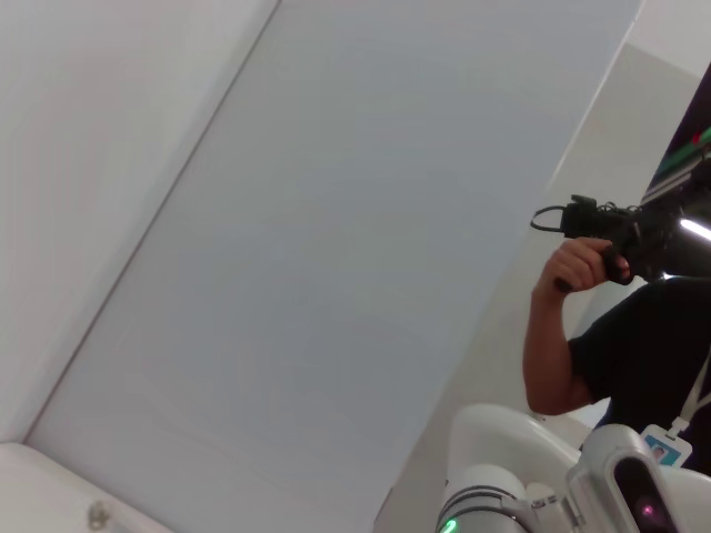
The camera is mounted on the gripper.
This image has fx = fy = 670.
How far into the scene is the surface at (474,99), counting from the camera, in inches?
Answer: 28.4 inches
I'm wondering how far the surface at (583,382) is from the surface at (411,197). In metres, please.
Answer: 0.488 metres
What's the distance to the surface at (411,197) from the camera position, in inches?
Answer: 28.1 inches
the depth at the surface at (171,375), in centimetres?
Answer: 70.2 centimetres
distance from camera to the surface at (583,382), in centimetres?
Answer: 102.3 centimetres
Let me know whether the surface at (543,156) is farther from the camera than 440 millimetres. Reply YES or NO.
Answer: YES
